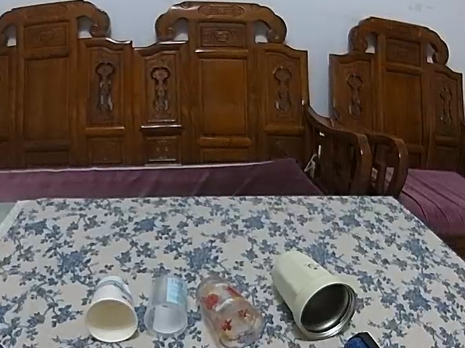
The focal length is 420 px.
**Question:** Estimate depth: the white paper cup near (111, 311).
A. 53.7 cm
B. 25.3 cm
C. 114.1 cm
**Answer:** A

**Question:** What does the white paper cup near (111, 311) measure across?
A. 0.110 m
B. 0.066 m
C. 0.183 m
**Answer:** B

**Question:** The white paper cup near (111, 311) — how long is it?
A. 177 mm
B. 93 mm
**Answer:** B

